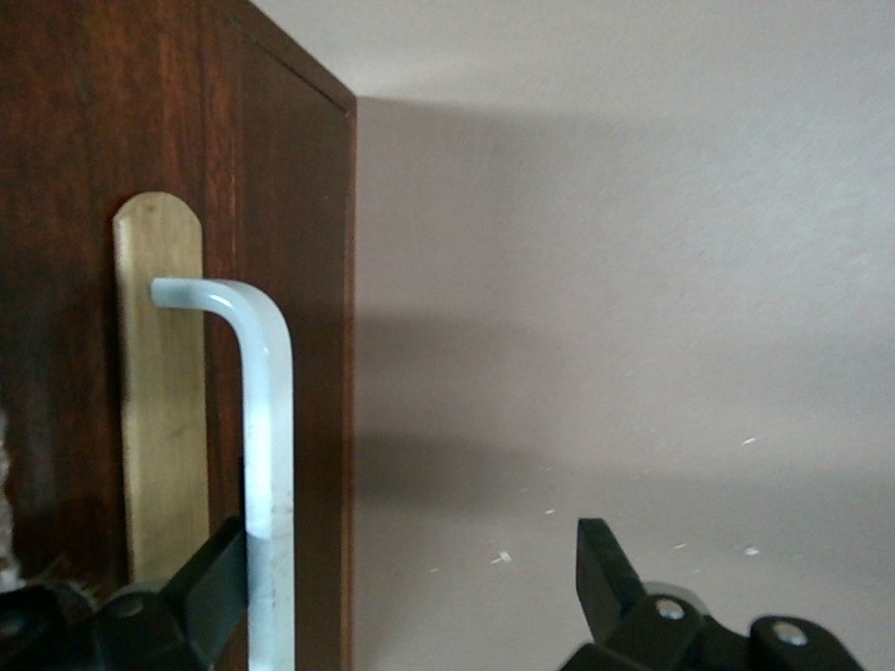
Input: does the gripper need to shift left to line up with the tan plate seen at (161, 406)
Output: Yes.
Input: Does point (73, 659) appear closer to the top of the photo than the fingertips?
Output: No.
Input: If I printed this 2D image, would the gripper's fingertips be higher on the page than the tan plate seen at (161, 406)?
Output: No.
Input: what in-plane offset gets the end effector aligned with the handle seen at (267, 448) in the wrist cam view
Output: Left by 3.2 cm; up by 4.1 cm.
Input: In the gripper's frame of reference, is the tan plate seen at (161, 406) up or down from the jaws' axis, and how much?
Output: Up by 4.8 cm.
